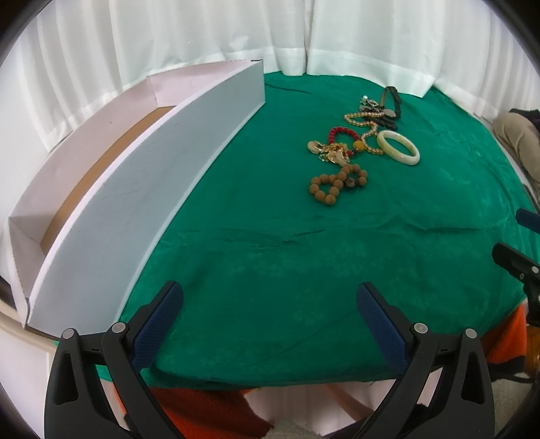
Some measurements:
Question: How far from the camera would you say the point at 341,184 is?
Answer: I'd say 21.2 centimeters.

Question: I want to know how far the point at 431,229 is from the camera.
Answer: I'd say 17.7 centimeters.

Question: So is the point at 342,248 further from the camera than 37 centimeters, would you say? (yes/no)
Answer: no

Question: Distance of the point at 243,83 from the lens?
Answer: It's roughly 26.3 centimeters from the lens.

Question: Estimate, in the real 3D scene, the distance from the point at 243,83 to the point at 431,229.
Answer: 31.9 centimeters or so.

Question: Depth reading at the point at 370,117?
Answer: Around 30.8 centimeters.

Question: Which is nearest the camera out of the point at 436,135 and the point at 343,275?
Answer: the point at 343,275

